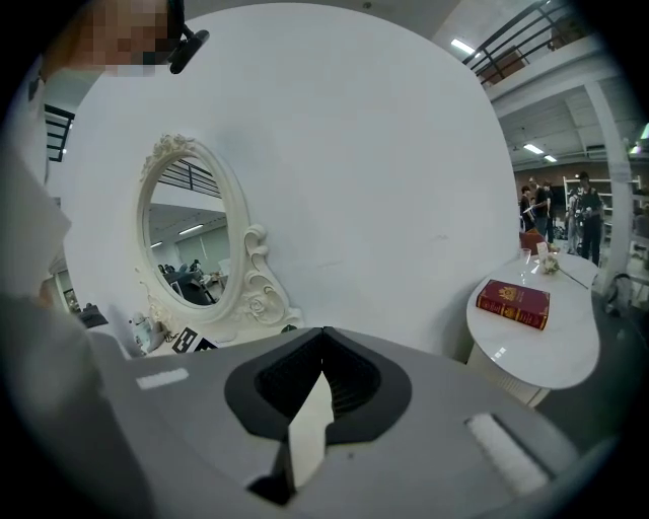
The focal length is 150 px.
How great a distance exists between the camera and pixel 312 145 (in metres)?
0.413

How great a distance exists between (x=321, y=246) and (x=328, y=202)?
14.0 centimetres

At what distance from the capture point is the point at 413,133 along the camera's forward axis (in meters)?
0.432

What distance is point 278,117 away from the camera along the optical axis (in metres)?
0.382

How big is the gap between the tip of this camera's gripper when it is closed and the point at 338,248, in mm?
392

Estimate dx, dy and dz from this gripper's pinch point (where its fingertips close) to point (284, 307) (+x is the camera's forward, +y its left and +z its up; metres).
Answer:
(0.358, 0.118, -0.117)

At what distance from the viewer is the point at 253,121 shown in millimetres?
374

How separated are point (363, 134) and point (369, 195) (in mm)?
210

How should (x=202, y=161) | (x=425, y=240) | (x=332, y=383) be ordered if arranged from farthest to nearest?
(x=425, y=240) → (x=202, y=161) → (x=332, y=383)

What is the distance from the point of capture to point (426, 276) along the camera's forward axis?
0.533 meters

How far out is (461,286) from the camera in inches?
22.10

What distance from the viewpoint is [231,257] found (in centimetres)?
42.2

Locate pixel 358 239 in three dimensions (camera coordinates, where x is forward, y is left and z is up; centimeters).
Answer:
(48.8, -11.2, 4.8)

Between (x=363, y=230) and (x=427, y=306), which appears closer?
(x=363, y=230)

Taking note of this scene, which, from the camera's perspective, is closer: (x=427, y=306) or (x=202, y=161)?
(x=202, y=161)

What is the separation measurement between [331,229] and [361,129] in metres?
0.356

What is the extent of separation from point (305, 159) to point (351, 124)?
20.2 centimetres

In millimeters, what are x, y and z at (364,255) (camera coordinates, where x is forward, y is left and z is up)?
(499, -135, -5)

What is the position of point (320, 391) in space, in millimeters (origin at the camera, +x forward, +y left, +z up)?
(305, 7, -341)

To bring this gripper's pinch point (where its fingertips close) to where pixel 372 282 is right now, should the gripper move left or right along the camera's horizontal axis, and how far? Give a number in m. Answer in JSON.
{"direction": "right", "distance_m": 0.178}

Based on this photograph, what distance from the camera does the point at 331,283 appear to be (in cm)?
50.6

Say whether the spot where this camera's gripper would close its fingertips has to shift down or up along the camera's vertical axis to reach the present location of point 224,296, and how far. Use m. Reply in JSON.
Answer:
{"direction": "down", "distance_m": 0.087}

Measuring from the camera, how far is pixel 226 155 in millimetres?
387

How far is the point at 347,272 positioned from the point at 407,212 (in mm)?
295

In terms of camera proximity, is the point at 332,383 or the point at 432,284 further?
the point at 432,284

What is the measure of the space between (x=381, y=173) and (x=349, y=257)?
0.299 m

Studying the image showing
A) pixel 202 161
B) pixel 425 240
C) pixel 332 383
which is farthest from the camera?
pixel 425 240
